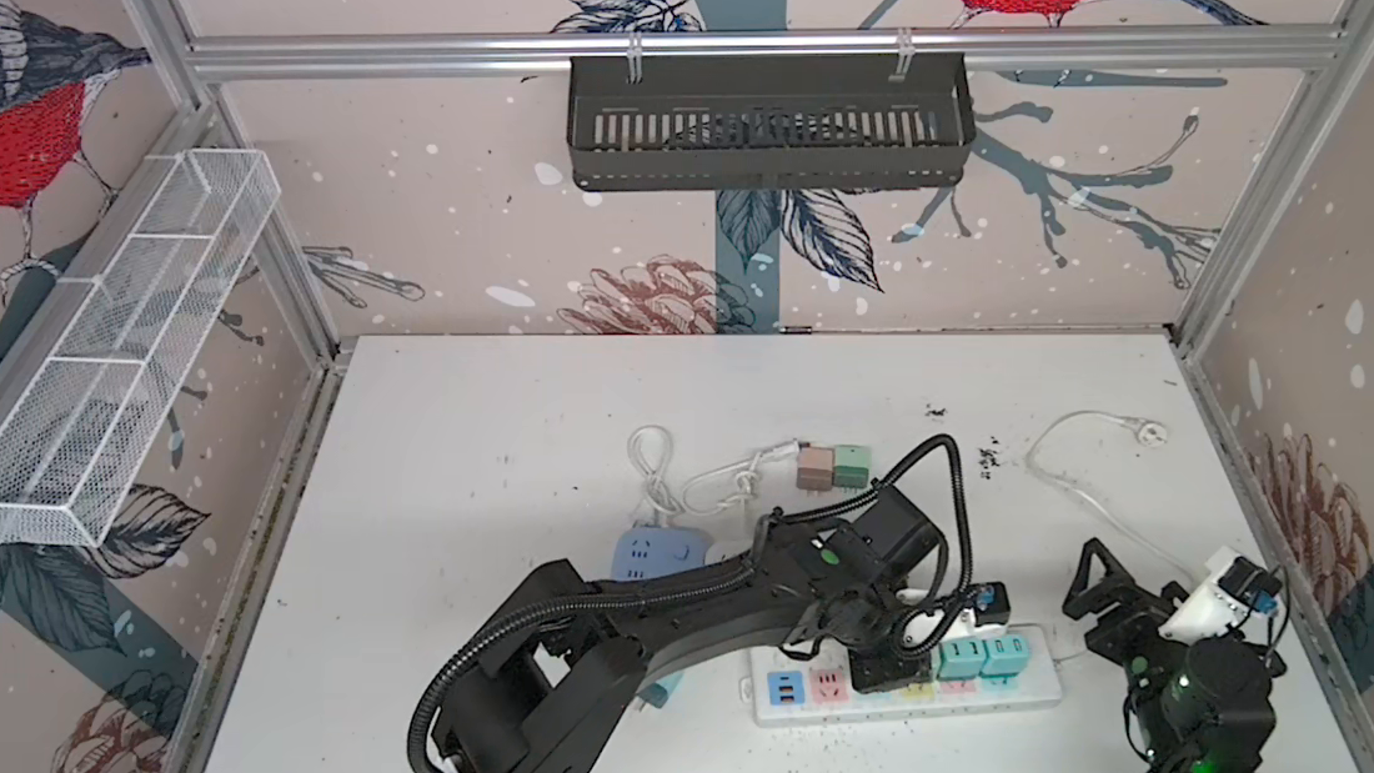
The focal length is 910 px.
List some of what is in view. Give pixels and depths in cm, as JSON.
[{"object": "white mesh shelf", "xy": [190, 212], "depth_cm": 92.6}, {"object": "black wire basket", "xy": [711, 124], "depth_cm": 107.6}]
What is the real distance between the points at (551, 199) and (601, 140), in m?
0.189
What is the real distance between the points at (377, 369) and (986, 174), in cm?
82.8
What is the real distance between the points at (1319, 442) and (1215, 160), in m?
0.347
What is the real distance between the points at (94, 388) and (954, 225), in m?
0.944
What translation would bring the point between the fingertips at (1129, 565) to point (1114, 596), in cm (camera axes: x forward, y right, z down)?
-8.5, -5.2, 1.2
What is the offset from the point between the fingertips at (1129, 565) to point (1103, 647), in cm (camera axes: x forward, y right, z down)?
-7.1, -5.5, 5.9
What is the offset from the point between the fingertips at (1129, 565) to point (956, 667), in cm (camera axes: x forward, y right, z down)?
1.1, -16.0, 9.9
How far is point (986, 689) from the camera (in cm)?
88.7
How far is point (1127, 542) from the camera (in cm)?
101.9
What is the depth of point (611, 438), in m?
1.124
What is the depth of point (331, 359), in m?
1.261
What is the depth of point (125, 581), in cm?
88.0
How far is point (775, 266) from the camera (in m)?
1.204
